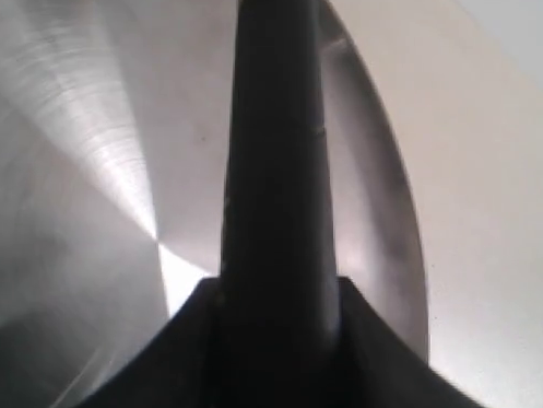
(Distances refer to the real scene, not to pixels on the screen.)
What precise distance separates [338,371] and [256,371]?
14 mm

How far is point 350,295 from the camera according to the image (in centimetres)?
10.5

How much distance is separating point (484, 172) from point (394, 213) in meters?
0.155

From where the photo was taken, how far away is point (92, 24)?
0.152 metres

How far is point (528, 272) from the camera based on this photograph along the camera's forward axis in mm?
388

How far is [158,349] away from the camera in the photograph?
0.280 feet

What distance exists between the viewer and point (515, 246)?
37.8cm

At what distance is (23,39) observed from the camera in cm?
13.6

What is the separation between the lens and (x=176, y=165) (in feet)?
0.536

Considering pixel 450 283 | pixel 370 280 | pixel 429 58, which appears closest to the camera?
pixel 370 280

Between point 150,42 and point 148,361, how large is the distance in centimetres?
11.2

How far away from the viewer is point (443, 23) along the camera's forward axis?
36.3cm

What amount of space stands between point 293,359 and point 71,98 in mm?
96

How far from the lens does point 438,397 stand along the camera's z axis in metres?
0.073

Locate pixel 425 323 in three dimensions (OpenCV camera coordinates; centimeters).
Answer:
(6.6, 5.1, 23.5)

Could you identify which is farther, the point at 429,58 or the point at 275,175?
the point at 429,58

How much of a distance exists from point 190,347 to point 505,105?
0.412m

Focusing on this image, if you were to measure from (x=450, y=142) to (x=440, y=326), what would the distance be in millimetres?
118

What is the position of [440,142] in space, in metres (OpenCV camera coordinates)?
(0.101, -0.037, 0.321)

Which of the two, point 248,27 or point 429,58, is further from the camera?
point 429,58

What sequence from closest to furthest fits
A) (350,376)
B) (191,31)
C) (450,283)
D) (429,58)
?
(350,376), (191,31), (450,283), (429,58)

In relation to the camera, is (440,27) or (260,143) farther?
(440,27)

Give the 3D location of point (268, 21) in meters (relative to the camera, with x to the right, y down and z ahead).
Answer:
(-0.001, -0.041, 0.118)
